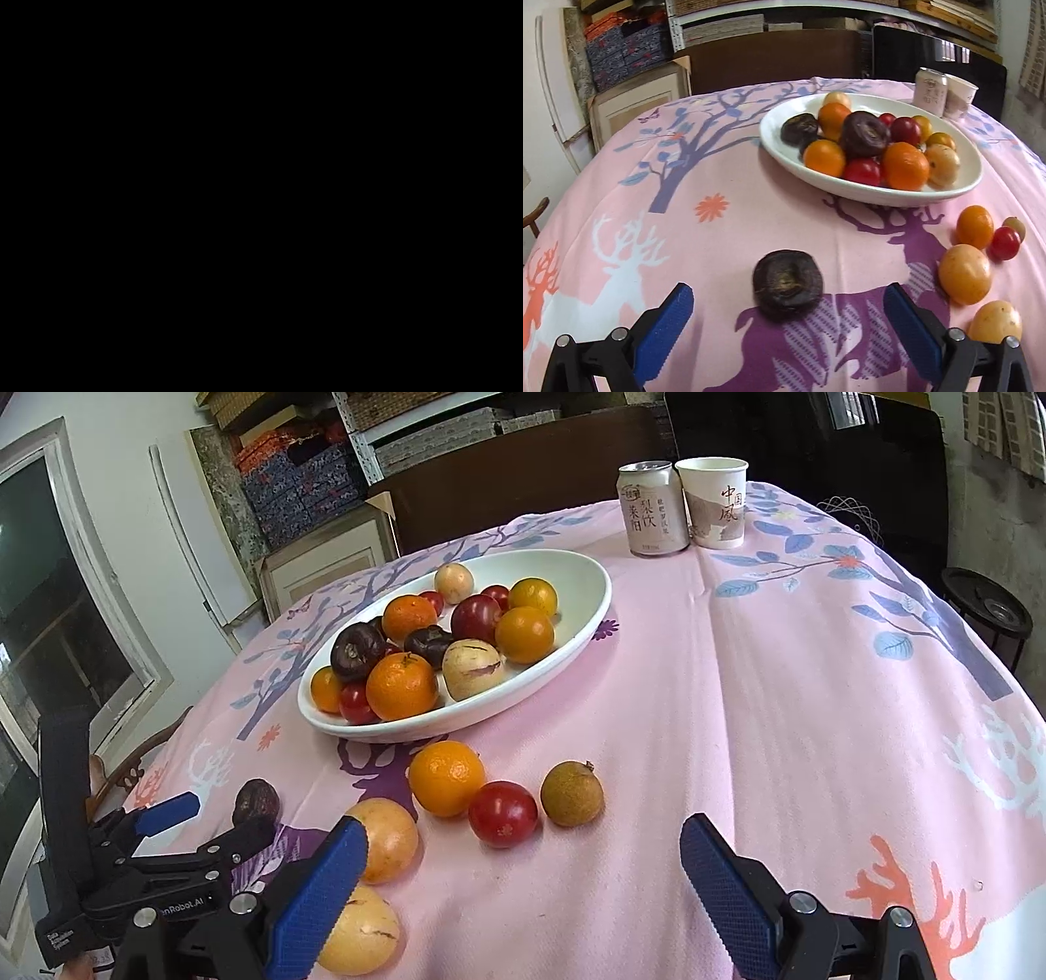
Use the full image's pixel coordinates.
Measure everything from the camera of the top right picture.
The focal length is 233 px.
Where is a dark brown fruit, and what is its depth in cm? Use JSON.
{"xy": [788, 283], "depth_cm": 12.3}
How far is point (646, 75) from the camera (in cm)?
82.6
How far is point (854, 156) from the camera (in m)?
0.18
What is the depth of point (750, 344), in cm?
12.0
